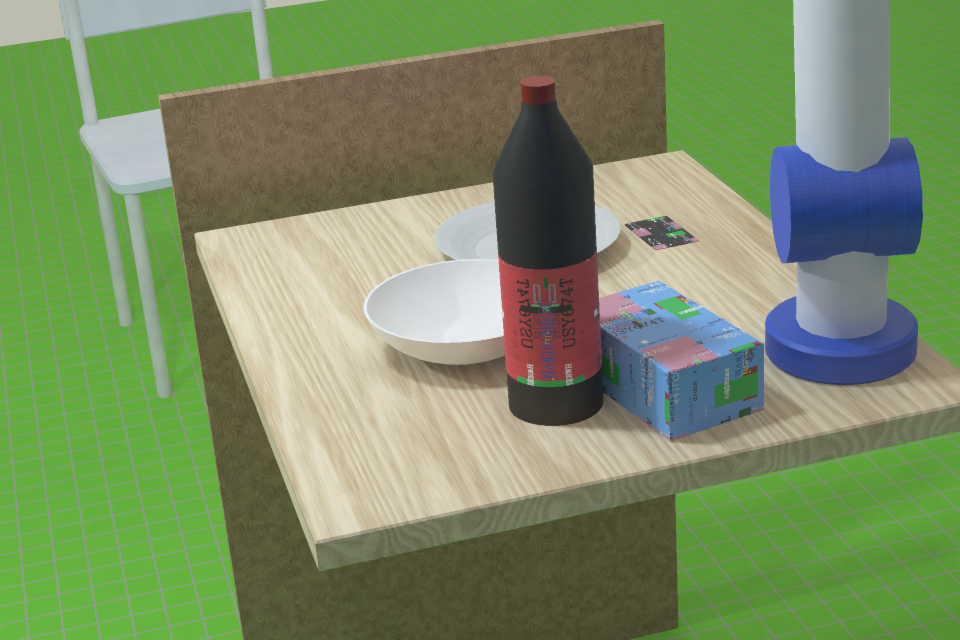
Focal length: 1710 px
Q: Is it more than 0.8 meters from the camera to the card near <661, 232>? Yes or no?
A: Yes
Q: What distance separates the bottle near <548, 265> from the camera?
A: 1.48 meters
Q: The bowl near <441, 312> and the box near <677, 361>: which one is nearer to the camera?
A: The box
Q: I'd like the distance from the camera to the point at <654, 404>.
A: 1.52 meters
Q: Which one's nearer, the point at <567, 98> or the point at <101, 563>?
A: The point at <567, 98>
